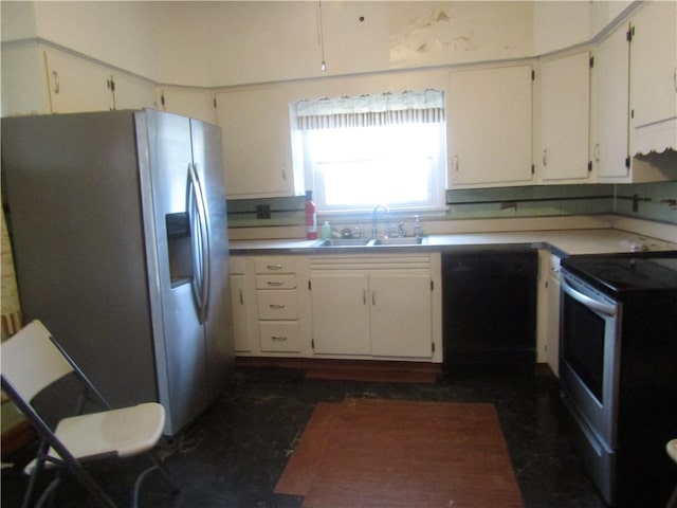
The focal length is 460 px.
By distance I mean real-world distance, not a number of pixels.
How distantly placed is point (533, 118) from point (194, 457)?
9.47 feet

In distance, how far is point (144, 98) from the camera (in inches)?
121

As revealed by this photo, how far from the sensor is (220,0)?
3.26 metres

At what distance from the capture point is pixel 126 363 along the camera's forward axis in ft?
7.43

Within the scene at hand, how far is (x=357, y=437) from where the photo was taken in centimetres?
237

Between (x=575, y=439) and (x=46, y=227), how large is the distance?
2682mm

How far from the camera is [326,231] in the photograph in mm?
3520

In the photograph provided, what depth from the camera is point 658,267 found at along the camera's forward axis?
200 centimetres

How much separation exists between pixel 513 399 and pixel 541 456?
1.86ft

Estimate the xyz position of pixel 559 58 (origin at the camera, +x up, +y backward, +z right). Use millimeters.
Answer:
(1238, -2924, 1399)

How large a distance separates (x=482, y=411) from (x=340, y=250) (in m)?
1.29

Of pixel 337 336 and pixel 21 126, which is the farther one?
pixel 337 336

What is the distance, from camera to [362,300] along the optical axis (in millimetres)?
3057

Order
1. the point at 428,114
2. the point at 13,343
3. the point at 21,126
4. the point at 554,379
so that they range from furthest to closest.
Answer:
the point at 428,114 → the point at 554,379 → the point at 21,126 → the point at 13,343

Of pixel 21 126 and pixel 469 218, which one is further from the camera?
pixel 469 218

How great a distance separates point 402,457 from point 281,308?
1.35 m

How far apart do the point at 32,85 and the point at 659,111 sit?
118 inches

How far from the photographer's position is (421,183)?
3.53m

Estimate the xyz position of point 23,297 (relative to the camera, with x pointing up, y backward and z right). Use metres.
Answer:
(-0.22, -2.29, -1.57)

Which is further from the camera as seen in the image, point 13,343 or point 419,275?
point 419,275

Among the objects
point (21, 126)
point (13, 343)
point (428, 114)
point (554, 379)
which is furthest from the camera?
point (428, 114)

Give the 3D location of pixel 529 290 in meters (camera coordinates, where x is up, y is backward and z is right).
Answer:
(-0.22, -2.83, 1.17)

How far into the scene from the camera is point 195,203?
244cm
